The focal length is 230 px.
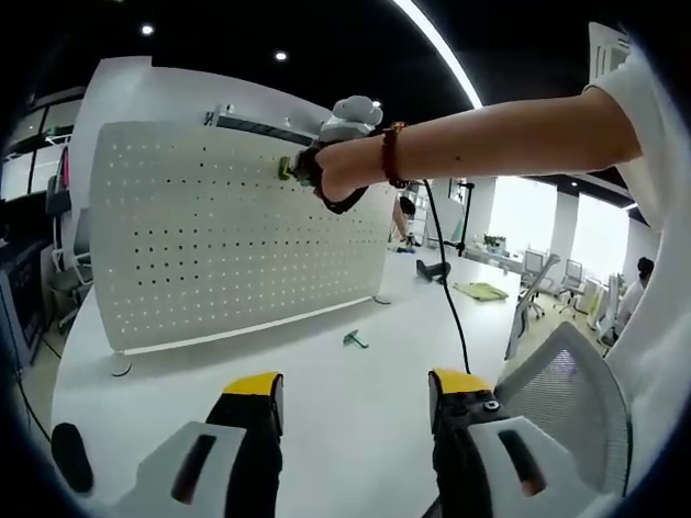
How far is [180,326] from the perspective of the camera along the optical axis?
317mm

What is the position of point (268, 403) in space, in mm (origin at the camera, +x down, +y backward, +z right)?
(58, -77, -31)

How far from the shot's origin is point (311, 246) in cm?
49.0

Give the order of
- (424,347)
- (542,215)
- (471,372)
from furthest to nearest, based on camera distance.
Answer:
(542,215) → (424,347) → (471,372)

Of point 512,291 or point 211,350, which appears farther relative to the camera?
point 512,291

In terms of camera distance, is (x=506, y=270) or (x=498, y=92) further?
(x=498, y=92)

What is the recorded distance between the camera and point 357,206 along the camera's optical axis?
56.1 cm

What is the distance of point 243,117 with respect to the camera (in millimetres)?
1801

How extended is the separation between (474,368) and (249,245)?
494mm

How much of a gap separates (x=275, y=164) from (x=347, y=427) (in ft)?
1.41

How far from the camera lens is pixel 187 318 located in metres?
0.33

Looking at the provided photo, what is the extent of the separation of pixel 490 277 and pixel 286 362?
138.1cm

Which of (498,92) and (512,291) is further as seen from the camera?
(498,92)

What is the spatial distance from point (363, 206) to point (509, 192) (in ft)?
18.81

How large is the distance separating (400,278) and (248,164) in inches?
30.90

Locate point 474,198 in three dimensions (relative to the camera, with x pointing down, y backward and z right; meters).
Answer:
(-1.580, -5.143, 3.264)

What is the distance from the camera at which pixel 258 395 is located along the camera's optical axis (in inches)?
3.19

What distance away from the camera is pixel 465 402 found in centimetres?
6.9

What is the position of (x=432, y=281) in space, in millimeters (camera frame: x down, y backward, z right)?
(101, -1005, 395)

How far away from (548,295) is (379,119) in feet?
19.79

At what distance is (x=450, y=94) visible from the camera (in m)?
2.50

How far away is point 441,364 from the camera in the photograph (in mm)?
395

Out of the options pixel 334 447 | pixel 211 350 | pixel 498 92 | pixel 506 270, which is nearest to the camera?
pixel 334 447
